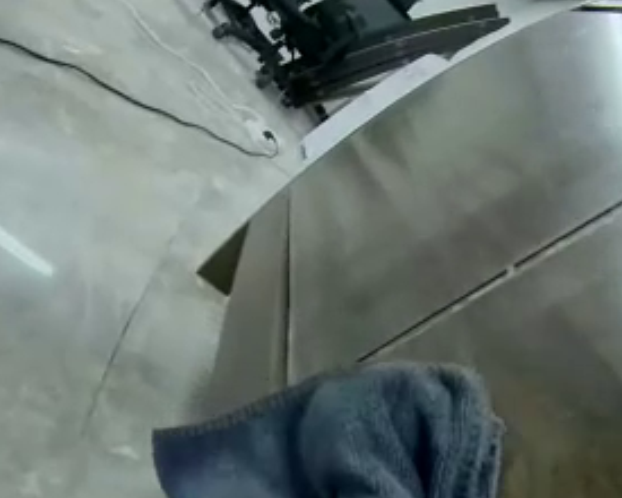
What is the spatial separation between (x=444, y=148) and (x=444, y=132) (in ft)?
0.106

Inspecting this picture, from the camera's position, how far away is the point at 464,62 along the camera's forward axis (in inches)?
16.19

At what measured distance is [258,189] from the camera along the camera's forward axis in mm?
1030

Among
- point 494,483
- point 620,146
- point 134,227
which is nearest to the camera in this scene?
point 494,483

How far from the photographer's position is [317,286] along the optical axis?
243 mm

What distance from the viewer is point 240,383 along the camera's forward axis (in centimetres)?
22.4

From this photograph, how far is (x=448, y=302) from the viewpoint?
14.4 centimetres

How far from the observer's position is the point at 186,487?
0.321ft

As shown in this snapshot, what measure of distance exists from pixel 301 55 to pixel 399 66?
70.2 cm

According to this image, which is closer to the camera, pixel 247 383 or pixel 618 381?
pixel 618 381

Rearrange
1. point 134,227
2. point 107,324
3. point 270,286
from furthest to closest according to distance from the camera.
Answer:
1. point 134,227
2. point 107,324
3. point 270,286

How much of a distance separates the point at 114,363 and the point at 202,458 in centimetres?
29.7

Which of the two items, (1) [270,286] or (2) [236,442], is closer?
(2) [236,442]

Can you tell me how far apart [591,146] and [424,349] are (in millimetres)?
149

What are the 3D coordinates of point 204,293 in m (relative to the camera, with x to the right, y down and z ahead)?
(-0.168, 0.063, 0.540)

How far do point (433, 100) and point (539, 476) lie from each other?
1.263ft

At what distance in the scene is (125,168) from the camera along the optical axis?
59.0 centimetres

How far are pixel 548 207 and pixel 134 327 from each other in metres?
0.425

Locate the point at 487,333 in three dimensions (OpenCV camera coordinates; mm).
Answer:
(67, 30, 116)

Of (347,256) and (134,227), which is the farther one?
(134,227)

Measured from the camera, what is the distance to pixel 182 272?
1.747ft

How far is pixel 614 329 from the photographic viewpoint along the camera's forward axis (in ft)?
0.265

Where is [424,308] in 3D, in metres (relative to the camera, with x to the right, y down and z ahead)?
(0.053, 0.026, 0.152)
